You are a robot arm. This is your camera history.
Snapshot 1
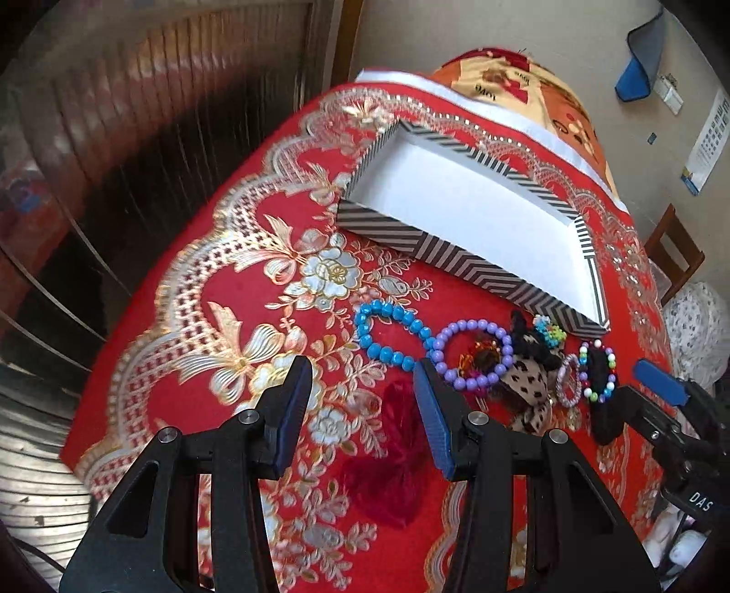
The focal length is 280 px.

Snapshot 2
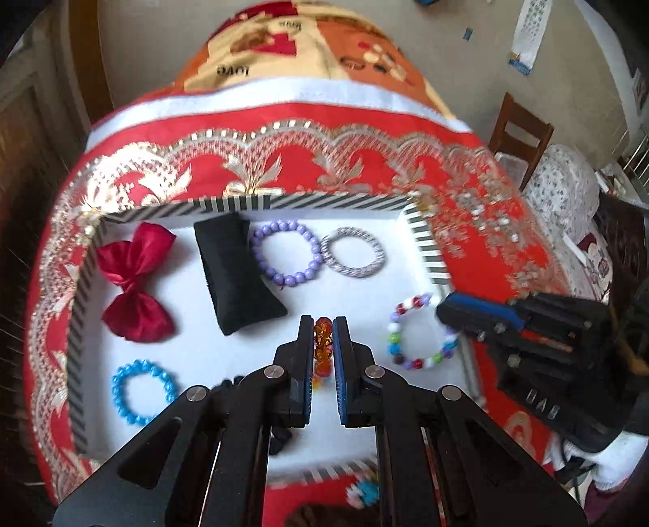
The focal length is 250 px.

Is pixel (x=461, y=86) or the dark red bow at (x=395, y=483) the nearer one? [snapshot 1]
I'd say the dark red bow at (x=395, y=483).

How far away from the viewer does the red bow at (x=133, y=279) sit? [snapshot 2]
It's about 6.7 inches away.

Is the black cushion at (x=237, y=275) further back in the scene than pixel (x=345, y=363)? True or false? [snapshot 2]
true

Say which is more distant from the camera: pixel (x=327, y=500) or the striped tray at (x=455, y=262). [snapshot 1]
The farther one is the striped tray at (x=455, y=262).

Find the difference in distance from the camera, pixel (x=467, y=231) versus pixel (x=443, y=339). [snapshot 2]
By about 3.7 inches.

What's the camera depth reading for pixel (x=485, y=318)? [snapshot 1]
That's 9.7 inches.

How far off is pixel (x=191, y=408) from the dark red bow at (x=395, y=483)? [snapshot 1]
Just about 5.9 inches.

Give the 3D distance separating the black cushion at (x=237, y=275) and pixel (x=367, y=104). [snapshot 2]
That's roughly 12.7 inches.

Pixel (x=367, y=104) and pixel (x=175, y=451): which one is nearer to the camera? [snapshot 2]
The closer one is pixel (x=175, y=451).

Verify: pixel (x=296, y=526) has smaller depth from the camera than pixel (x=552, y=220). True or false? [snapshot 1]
true

